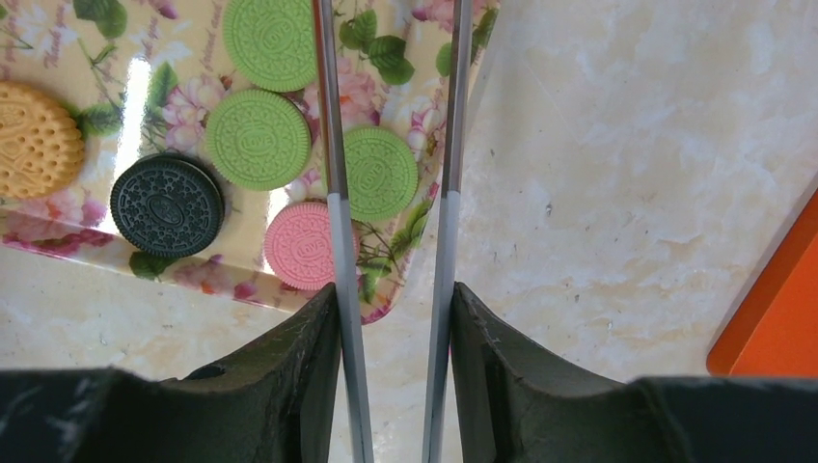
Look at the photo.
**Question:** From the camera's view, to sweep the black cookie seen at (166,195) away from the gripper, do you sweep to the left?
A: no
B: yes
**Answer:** B

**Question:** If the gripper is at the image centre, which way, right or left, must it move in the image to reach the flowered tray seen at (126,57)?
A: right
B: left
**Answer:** B

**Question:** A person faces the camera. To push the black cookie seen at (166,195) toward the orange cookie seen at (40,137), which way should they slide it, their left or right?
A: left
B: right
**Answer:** B

